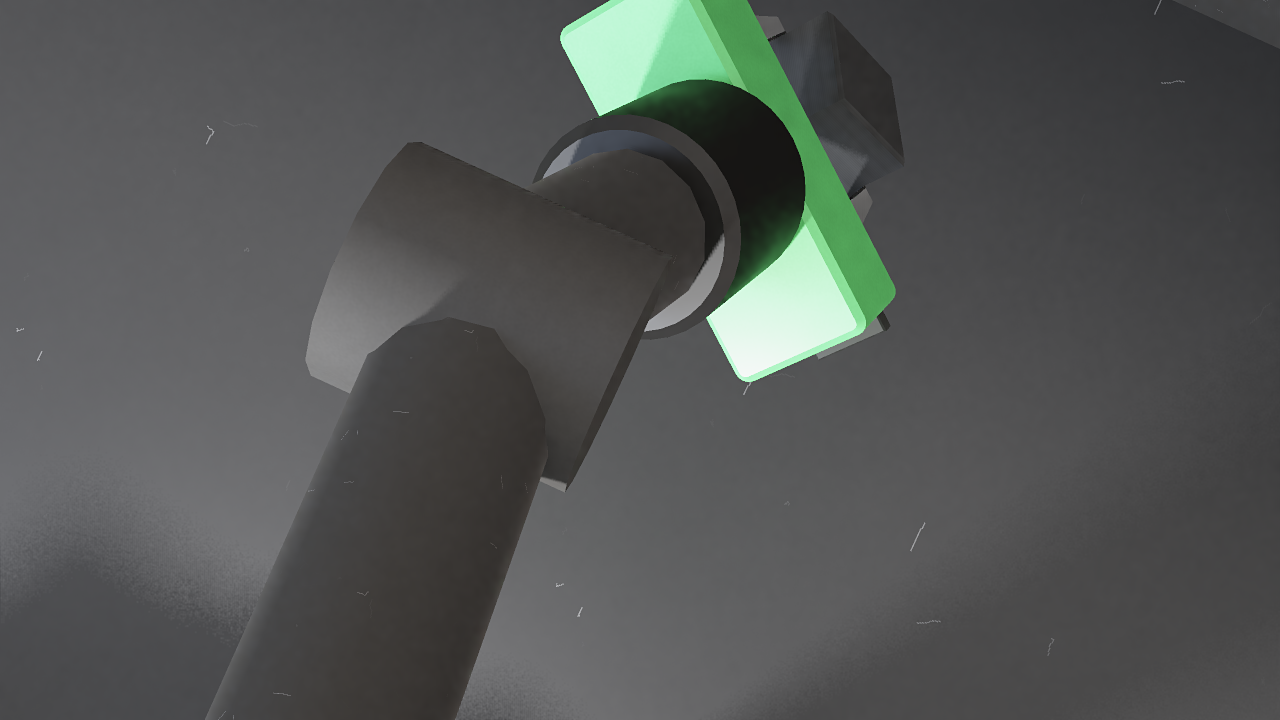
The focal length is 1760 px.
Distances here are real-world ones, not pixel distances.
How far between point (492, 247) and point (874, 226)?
0.487 m

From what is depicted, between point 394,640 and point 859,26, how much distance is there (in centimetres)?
56.9

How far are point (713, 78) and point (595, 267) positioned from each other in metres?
0.136

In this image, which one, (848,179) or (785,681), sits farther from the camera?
(785,681)

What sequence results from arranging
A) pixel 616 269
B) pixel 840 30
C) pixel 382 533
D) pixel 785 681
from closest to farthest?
pixel 382 533 → pixel 616 269 → pixel 840 30 → pixel 785 681

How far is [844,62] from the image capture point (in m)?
0.531

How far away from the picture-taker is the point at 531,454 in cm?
32.6

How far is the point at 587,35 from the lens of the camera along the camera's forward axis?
1.526 ft

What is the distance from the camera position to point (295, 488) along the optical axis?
789 mm

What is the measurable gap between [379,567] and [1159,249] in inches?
22.78

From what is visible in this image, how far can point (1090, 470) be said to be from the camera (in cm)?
78.9

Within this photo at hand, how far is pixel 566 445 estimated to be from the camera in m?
0.333

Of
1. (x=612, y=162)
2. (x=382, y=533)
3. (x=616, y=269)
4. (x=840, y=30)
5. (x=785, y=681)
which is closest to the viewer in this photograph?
(x=382, y=533)

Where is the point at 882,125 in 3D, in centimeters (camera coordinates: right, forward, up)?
(7.4, 53.7, 7.2)

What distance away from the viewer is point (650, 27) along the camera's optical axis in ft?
1.501

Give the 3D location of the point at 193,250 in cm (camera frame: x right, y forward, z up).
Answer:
(-20.3, 79.8, 5.0)

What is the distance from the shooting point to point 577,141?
0.413m

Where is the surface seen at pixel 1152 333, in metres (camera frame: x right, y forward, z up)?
(0.231, 0.794, 0.012)

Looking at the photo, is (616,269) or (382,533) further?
(616,269)

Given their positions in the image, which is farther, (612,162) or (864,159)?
(864,159)

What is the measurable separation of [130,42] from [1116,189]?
0.455m

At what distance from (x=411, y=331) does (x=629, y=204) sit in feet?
0.233

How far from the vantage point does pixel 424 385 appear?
31.9 cm
